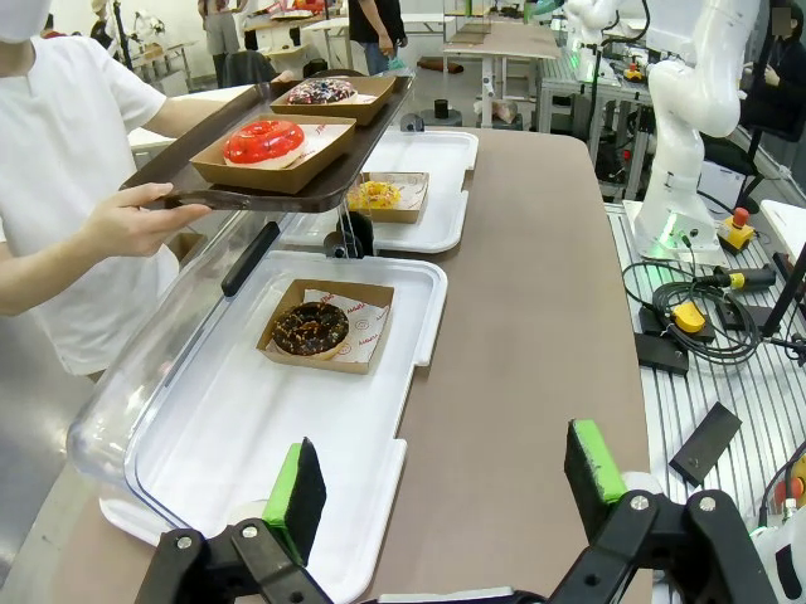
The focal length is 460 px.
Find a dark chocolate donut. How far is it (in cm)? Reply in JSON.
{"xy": [309, 330], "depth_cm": 53.7}
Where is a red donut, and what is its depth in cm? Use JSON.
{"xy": [258, 151], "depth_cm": 43.4}
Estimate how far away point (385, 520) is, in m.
0.373
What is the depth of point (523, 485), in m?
0.413
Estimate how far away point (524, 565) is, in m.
0.354
